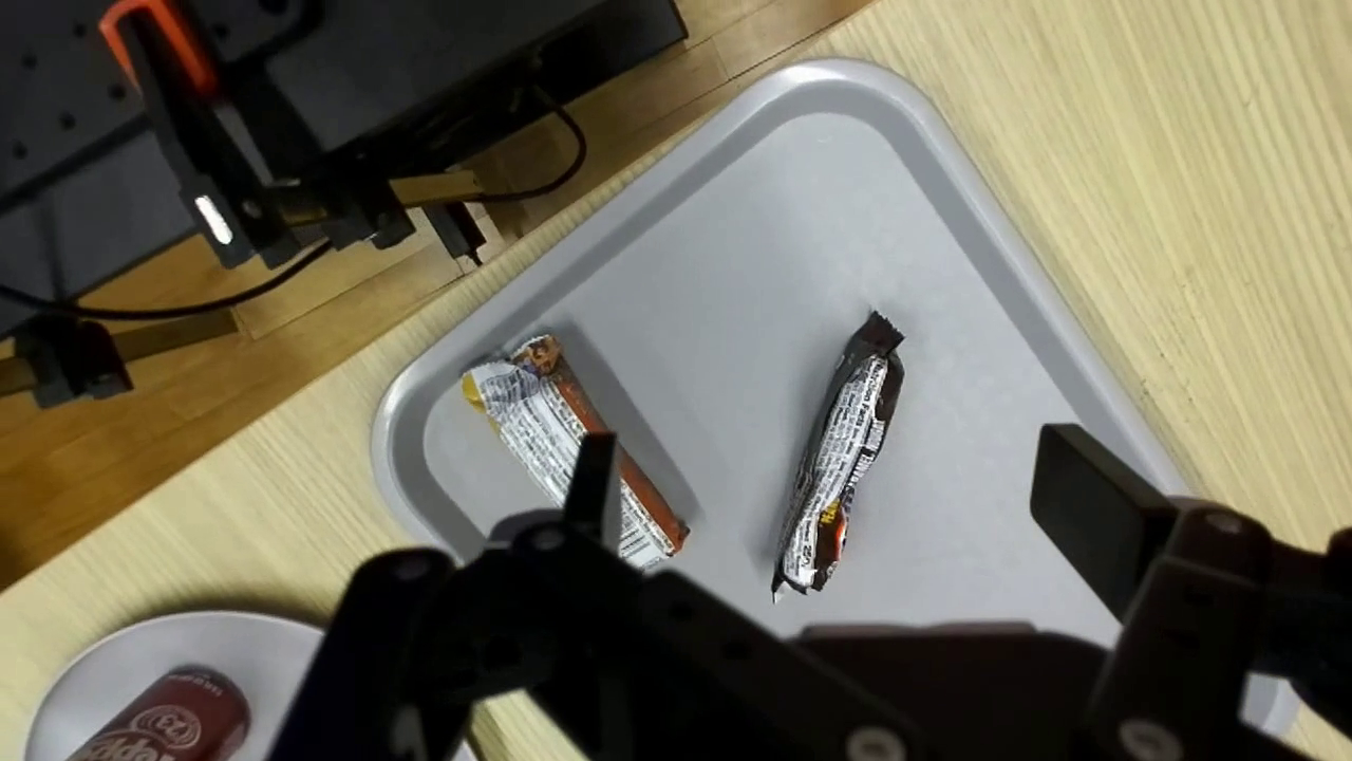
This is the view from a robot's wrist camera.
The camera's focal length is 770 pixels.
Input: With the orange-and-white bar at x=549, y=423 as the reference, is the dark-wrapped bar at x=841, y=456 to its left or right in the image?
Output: right
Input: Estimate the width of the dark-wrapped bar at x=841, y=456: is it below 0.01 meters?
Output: no
